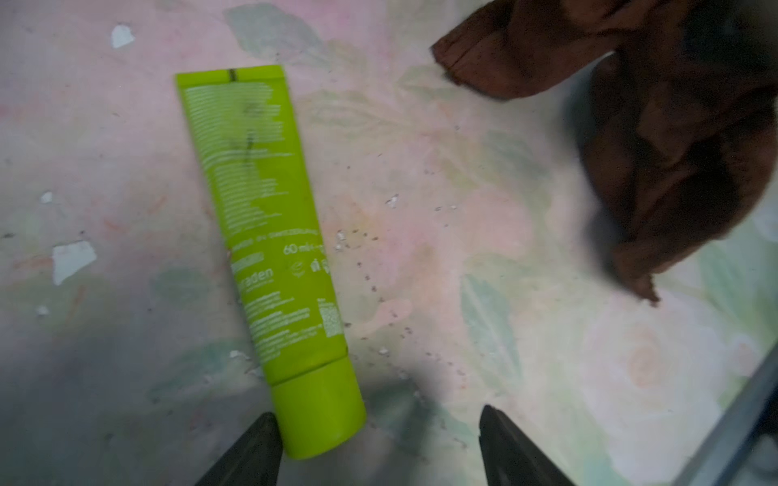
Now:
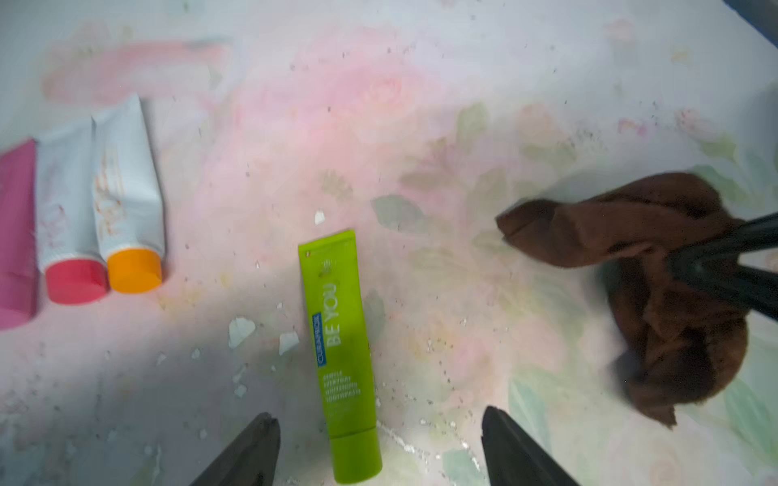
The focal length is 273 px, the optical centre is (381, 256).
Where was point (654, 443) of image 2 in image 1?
[634, 328]
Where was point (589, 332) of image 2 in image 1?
[558, 201]
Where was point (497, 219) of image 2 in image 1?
[435, 48]
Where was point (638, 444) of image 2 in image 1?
[616, 332]
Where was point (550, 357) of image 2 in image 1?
[514, 238]
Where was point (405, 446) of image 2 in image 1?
hidden
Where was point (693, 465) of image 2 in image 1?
[672, 345]
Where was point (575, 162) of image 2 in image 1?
out of view
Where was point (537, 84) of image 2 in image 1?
out of view
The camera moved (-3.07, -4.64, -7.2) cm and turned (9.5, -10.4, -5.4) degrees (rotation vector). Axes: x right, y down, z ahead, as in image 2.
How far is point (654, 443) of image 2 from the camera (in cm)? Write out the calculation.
In image 1: (634, 328)
Lens distortion: small, but non-square pixels can throw off triangulation
Estimated depth ~ 18.1 cm
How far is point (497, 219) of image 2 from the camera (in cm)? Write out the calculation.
In image 1: (435, 48)
Lens distortion: small, but non-square pixels can throw off triangulation
Estimated depth ~ 22.5 cm
